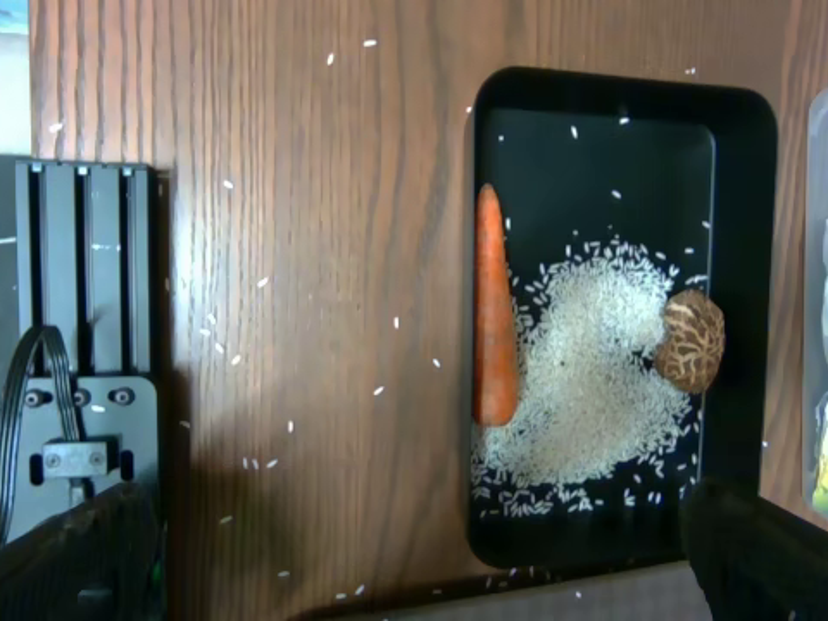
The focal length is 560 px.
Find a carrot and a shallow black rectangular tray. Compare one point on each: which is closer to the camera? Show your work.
Carrot: pixel (497, 370), depth ≈ 31.0 cm
Shallow black rectangular tray: pixel (685, 157), depth ≈ 35.1 cm
Depths: 31.0 < 35.1
Closer: carrot
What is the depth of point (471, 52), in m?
0.32
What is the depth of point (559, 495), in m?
0.35
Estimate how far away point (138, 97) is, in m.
0.29
